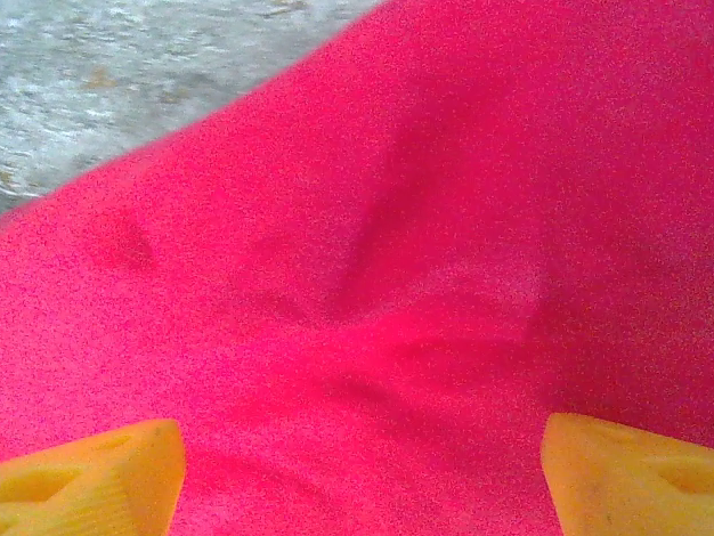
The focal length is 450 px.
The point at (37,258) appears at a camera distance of 14.0 centimetres.
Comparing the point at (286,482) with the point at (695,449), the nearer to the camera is the point at (695,449).
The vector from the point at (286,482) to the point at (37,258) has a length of 10.4 centimetres.
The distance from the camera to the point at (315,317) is 12.0 centimetres.
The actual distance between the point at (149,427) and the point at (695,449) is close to 9.6 centimetres.
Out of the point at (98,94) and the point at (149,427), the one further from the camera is the point at (98,94).
